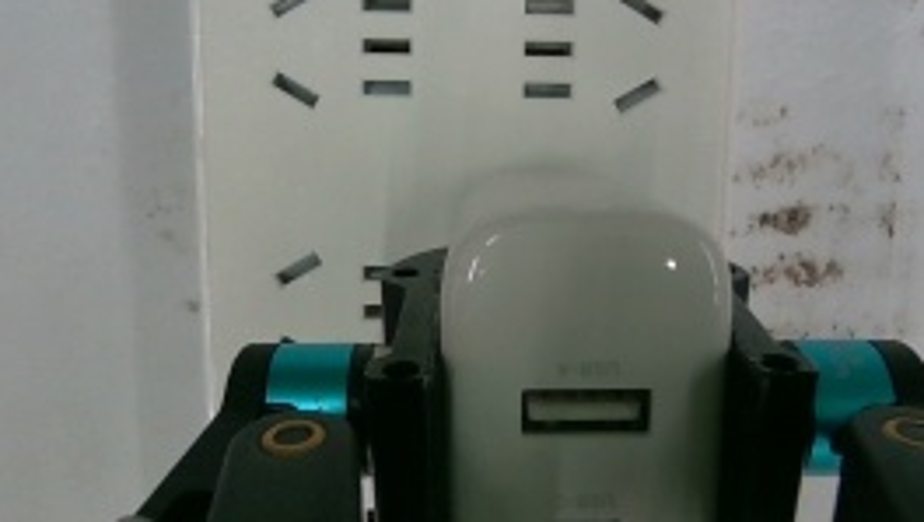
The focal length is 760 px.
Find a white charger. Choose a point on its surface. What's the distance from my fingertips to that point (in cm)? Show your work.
Where the fingertips would meet: pixel (538, 313), depth ≈ 11.2 cm
White charger: pixel (586, 313), depth ≈ 7.8 cm
Ahead = object depth - fingertip depth = 7.8 - 11.2 = -3.4 cm
Right of the fingertips ≈ 0.2 cm
Down from the fingertips ≈ -0.2 cm
Distance = sqrt(ahead^2 + right^2 + down^2) = sqrt((-3.4)^2 + 0.2^2 + (-0.2)^2) = 3.4 cm
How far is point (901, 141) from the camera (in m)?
0.15
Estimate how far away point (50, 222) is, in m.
0.15
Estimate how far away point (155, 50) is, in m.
0.14
